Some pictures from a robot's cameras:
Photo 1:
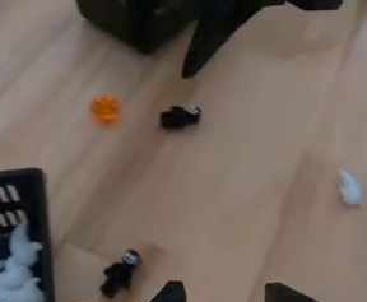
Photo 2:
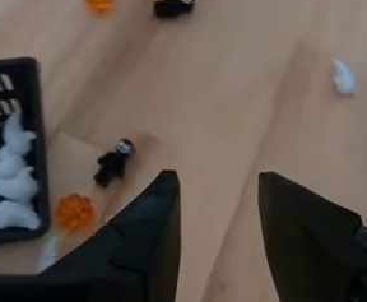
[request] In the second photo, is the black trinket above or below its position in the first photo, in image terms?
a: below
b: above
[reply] b: above
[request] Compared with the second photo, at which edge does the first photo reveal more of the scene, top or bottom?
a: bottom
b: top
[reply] b: top
